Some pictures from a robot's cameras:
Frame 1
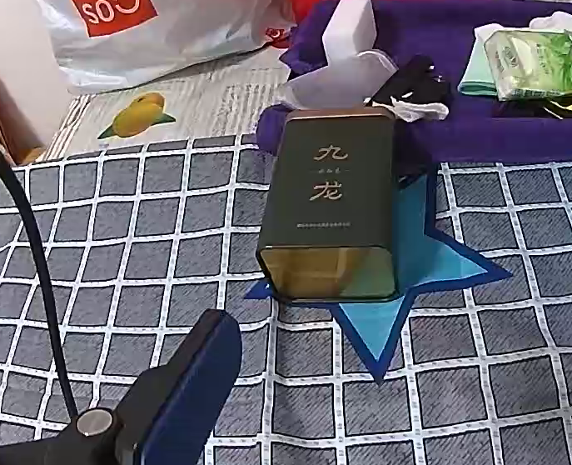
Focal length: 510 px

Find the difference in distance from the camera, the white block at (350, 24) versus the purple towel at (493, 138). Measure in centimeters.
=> 8.2
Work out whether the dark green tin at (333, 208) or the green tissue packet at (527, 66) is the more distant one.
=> green tissue packet
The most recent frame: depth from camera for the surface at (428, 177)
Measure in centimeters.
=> 37.6
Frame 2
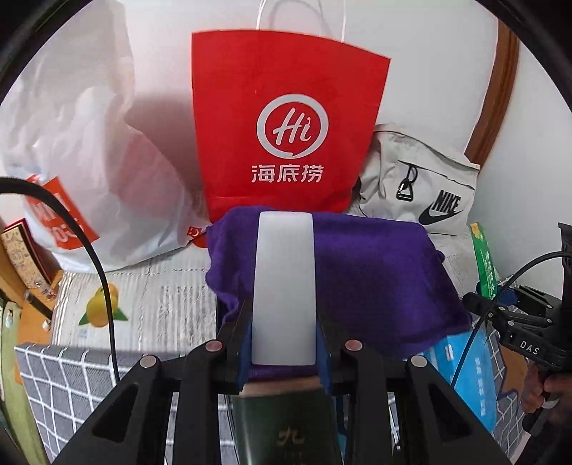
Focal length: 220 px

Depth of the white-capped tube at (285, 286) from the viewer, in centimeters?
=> 10.7
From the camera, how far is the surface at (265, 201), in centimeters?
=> 31.1
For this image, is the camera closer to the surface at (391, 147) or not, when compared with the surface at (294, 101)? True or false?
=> False
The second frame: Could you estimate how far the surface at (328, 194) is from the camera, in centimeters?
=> 31.9
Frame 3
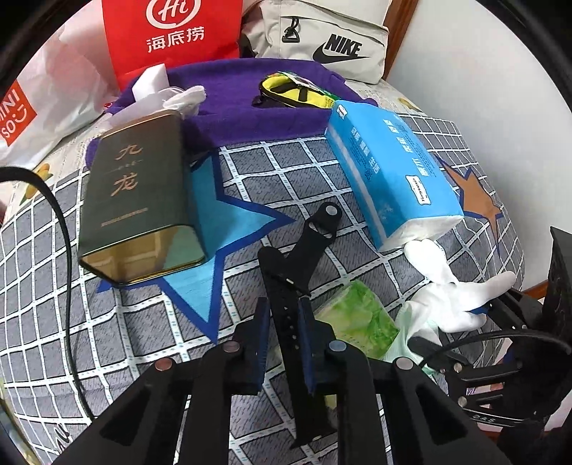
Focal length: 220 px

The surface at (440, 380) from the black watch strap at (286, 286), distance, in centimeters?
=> 17.3
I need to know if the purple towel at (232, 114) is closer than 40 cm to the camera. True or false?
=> True
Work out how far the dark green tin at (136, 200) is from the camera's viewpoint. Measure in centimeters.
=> 10.2
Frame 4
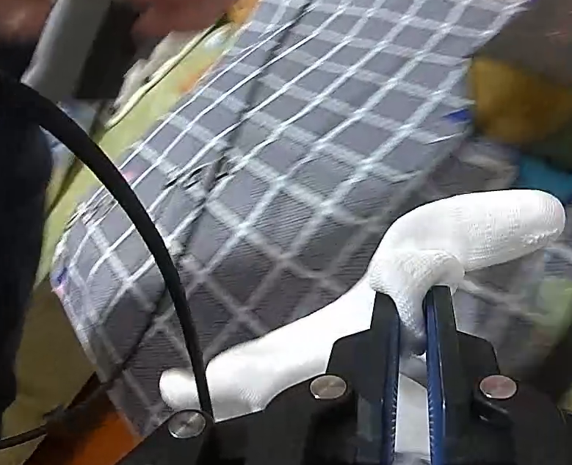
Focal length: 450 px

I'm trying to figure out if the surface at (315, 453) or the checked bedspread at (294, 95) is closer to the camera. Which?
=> surface at (315, 453)
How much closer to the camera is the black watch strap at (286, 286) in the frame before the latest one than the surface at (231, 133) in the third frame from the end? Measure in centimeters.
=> 7.5
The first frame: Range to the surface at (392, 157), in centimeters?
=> 31.9
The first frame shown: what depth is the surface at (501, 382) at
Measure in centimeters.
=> 26.7
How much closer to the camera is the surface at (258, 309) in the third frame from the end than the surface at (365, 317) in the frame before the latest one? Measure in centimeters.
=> 3.1
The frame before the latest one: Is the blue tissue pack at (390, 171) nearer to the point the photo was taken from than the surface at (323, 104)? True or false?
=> True
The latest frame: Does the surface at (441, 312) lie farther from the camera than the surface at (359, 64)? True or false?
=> False
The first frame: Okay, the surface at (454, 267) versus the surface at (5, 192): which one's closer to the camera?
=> surface at (454, 267)
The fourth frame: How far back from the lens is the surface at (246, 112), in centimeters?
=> 35.8
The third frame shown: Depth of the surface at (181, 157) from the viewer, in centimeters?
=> 12.6
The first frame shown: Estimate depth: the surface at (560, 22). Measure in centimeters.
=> 37.5
